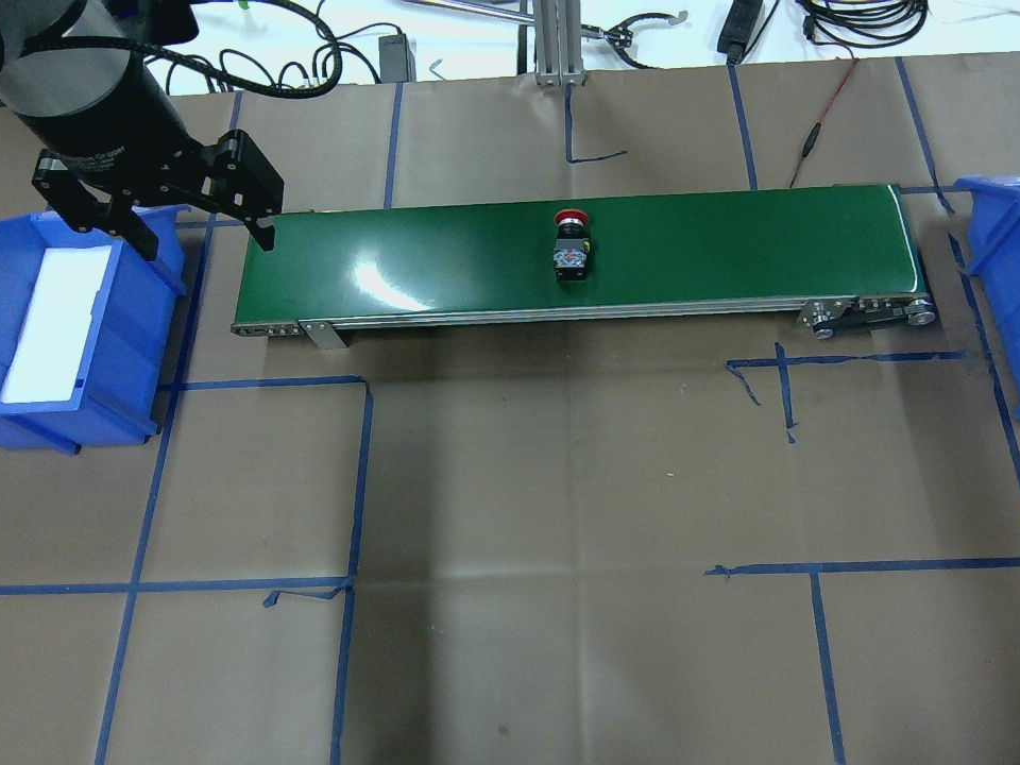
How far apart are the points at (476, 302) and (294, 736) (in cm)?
48.9
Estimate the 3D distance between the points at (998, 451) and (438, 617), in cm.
63.6
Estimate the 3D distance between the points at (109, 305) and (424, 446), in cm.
37.4
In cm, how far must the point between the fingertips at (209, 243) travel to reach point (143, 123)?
14.9
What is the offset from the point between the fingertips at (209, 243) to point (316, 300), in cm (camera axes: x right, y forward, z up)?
-1.1, 28.9, -1.2
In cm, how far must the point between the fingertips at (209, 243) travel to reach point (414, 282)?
31.1
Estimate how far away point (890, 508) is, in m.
0.799
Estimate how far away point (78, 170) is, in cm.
44.5
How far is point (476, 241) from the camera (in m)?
0.889
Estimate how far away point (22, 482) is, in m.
0.867
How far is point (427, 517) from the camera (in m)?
0.823
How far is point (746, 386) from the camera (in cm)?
86.6
